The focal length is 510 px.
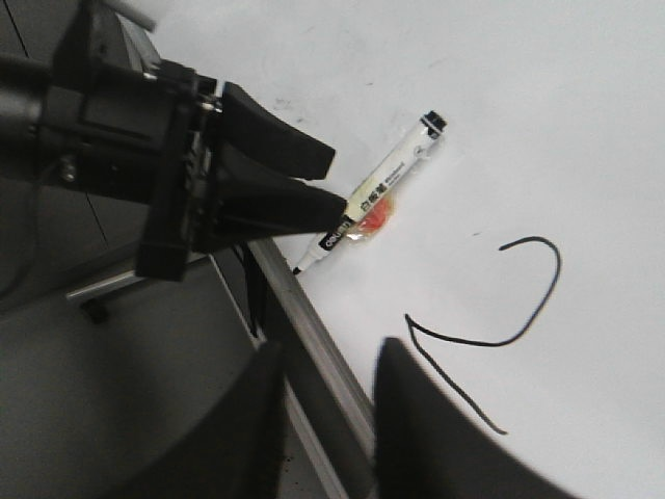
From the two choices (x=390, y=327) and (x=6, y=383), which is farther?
(x=6, y=383)

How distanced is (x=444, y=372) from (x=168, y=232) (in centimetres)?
17.2

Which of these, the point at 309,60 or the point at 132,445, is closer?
the point at 309,60

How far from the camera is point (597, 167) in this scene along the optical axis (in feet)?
0.852

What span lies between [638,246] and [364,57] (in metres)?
0.217

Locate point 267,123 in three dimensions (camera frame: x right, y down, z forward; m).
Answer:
(-0.034, -0.057, 0.250)

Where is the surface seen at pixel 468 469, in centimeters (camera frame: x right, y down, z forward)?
(1.7, 3.0, 6.7)

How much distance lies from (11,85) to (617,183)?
276 mm

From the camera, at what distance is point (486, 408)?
0.272 metres

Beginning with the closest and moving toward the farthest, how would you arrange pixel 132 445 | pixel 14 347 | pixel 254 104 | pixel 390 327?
pixel 254 104, pixel 390 327, pixel 132 445, pixel 14 347

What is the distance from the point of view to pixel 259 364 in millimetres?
98

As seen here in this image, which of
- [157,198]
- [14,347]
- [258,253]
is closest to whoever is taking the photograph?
[157,198]

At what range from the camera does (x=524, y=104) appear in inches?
11.34

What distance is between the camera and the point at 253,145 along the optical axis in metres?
0.252

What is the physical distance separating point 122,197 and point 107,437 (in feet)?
3.984

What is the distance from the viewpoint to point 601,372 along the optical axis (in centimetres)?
24.3

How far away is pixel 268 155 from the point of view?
10.10 inches

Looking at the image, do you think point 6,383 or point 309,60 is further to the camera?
point 6,383

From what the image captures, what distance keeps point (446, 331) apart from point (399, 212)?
80mm

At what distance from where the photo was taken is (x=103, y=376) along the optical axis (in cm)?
131.5

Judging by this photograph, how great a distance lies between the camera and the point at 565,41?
28.0 cm

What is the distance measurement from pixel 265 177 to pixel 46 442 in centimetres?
132.1

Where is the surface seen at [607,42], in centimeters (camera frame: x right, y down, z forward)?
(14.1, -10.2, 26.7)
